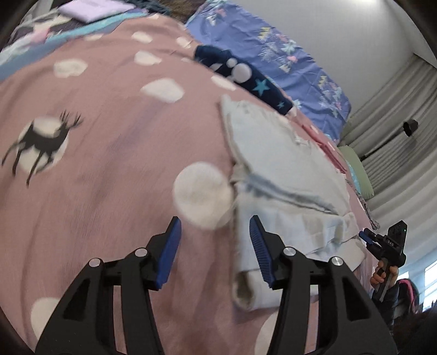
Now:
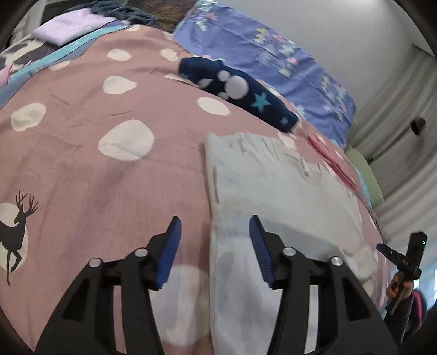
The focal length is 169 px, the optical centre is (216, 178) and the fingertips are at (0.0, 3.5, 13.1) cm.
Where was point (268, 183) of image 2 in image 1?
[267, 141]
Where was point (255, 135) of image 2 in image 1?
[256, 106]
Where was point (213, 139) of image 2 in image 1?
[226, 98]
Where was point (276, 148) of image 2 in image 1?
[272, 118]
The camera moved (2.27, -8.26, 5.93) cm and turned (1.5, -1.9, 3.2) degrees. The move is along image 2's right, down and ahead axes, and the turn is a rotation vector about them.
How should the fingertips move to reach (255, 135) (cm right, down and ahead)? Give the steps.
Match in image 1: (256, 106)
Lens distortion: too large to triangulate
Depth by eye ~ 29.7 cm
Right of the camera ~ 7.0 cm
Down from the camera ~ -7.8 cm
Offset = (right, down, depth) - fingertips = (7.0, -7.8, 29.7) - (0.0, 3.5, 13.1) = (7.0, -11.3, 16.6) cm
Would the fingertips close on that exact spot? no
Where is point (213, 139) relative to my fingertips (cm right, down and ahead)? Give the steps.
Match in image 1: (226, 98)
Lens distortion: too large to triangulate
Depth by eye ~ 21.5 cm
Right of the camera = (x - centre x) * depth / focal length = (213 - 216) * 21.5 / 169 = -0.4 cm
Down from the camera = (y - centre y) * depth / focal length = (139 - 178) * 21.5 / 169 = -5.0 cm
Offset = (right, down, depth) - fingertips = (-0.4, -5.0, 21.5) - (0.0, 3.5, 13.1) = (-0.4, -8.5, 8.4) cm
Would the fingertips close on that exact spot? no
